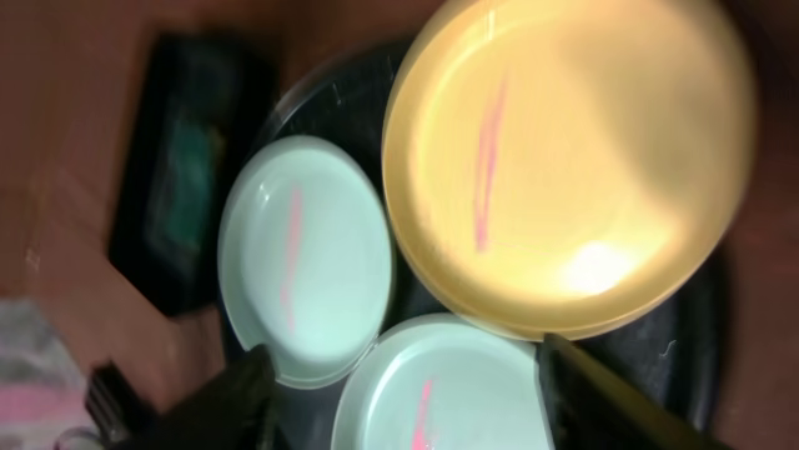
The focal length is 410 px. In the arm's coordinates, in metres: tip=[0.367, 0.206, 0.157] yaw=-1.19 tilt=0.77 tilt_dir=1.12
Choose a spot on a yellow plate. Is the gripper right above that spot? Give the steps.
Yellow plate: pixel (568, 163)
Spot straight below the gripper: (551, 313)
Gap right in the picture ≈ 0.016 m
Gap up in the picture ≈ 0.080 m
Picture right, in the arm's axes = (cos(yaw), sin(yaw)) = (cos(-1.19), sin(-1.19)) = (0.372, -0.928)
Picture up, in the arm's axes = (-sin(yaw), cos(yaw)) = (0.928, 0.372)
Move = gap right × picture right + gap up × picture up = 0.016 × (0.372, -0.928) + 0.080 × (0.928, 0.372) = (0.080, 0.015) m
New position = tip + move = (0.367, 0.206) + (0.080, 0.015) = (0.447, 0.221) m
Length of the move = √(0.080² + 0.015²) = 0.081 m
Lined up (within 0.02 m)? 0.081 ≥ 0.02, so no
